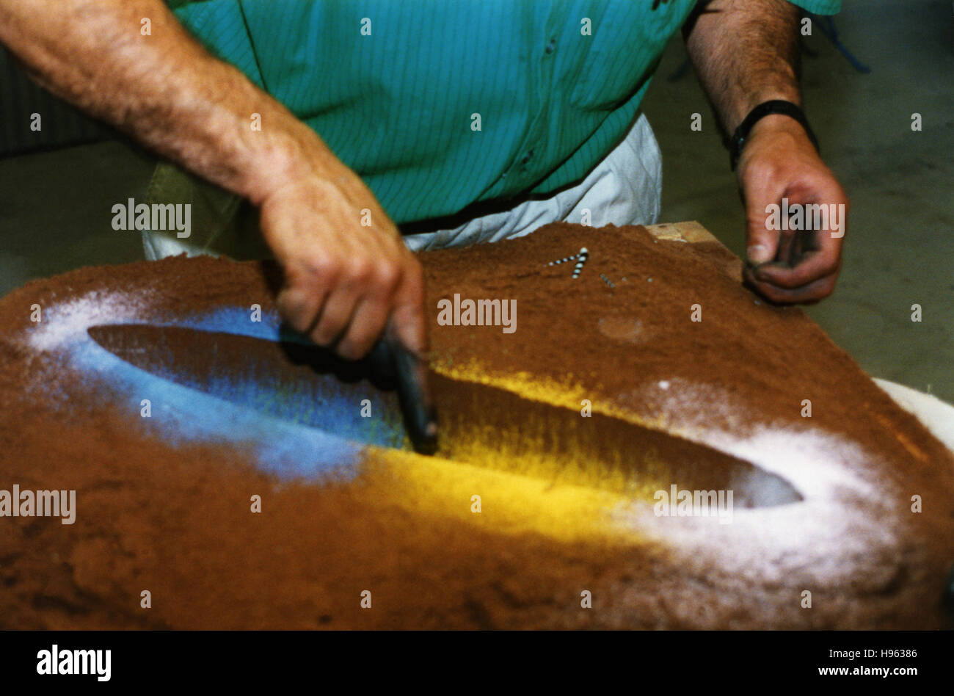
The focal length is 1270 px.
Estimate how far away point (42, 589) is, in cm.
71.8
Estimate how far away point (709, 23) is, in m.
1.107
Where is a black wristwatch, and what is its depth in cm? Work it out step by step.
Position in the image: (762, 114)
Edge pixels: (725, 143), (800, 110)
Apparent size = sqrt((800 - 725)^2 + (143 - 110)^2) = 82 px
Real size: about 6.5 cm
Distance from the camera = focal length * real size / apparent size = 1270 * 6.5 / 82 = 100.7 cm
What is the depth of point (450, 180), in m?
0.987
